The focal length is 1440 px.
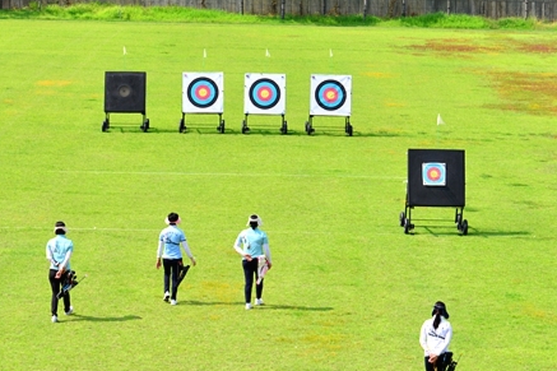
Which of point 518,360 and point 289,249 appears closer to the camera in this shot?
point 518,360

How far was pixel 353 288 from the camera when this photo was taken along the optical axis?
107ft

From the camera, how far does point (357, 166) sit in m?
47.8

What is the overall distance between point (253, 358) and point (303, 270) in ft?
22.9

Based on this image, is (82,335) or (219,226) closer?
(82,335)

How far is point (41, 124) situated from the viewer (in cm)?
5446

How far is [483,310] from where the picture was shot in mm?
30982

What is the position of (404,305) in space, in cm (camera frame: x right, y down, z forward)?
(272, 258, 3125)

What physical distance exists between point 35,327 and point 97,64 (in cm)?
4442

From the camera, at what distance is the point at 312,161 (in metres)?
48.6

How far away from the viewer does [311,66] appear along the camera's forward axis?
7317 centimetres

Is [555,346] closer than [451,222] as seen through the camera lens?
Yes

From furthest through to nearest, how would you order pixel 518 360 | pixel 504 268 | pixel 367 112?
pixel 367 112
pixel 504 268
pixel 518 360

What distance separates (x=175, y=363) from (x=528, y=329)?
7601mm

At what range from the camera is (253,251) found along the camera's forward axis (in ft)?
98.8

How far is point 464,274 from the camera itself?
34.0m

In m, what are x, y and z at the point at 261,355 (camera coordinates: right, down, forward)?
(-0.32, 3.23, 27.61)

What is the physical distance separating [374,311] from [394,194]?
41.9 feet

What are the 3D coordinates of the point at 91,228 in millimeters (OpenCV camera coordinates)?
(-4917, 1138, 37746)

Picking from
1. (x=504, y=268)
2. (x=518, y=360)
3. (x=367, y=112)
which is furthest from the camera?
(x=367, y=112)

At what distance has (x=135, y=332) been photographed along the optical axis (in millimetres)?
28783

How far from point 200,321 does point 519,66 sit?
51712 millimetres

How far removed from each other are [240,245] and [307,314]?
6.69 feet
